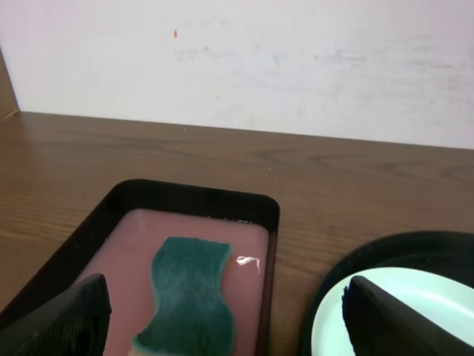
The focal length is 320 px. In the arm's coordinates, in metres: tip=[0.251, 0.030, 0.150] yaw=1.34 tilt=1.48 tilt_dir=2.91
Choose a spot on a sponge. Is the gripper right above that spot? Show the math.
Sponge: pixel (191, 291)
Where the gripper would land: below the image
Error right in the image ≈ -0.025 m
Error up in the image ≈ 0.110 m
Image right, in the arm's axes = (cos(yaw), sin(yaw)) = (cos(1.34), sin(1.34)) = (0.229, 0.973)
Image up, in the arm's axes = (-sin(yaw), cos(yaw)) = (-0.973, 0.229)
Move = error right · image right + error up · image up = -0.025 · (0.229, 0.973) + 0.110 · (-0.973, 0.229) = (-0.113, 0.001) m
Goal = tip + move = (0.251, 0.030) + (-0.113, 0.001) = (0.138, 0.031) m
Distance to move = √((-0.113)² + 0.001²) = 0.113 m
Lined up (within 0.02 m)? 0.113 ≥ 0.02, so no
